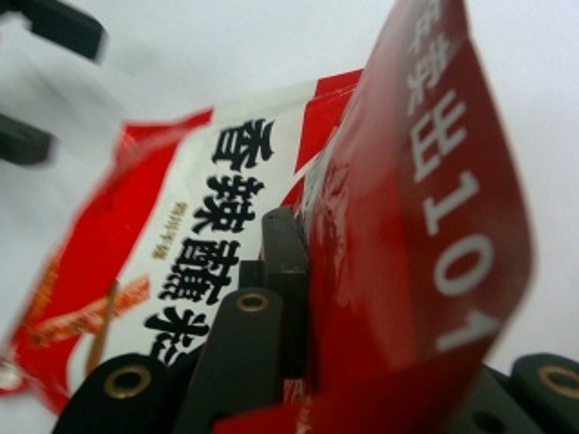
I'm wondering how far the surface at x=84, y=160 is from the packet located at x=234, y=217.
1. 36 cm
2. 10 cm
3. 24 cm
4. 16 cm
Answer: 2
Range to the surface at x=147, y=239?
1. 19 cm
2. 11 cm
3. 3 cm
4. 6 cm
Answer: 1
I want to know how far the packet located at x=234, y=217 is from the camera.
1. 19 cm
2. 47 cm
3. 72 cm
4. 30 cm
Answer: 1
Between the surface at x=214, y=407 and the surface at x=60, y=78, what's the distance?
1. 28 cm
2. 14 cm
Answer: 1
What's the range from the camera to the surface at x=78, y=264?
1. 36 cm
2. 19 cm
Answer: 2
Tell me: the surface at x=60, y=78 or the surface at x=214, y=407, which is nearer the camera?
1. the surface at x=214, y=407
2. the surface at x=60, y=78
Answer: 1
